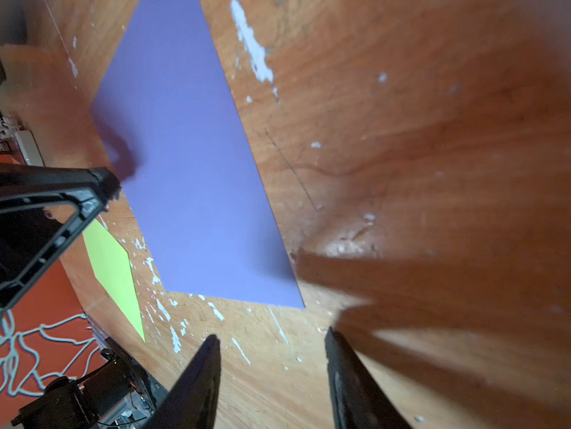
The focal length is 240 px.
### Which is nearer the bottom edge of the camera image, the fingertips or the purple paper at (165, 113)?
the fingertips

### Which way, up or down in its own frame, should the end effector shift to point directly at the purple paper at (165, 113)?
up

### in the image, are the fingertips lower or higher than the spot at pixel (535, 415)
higher

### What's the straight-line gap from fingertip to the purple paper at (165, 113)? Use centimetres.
11.6 centimeters

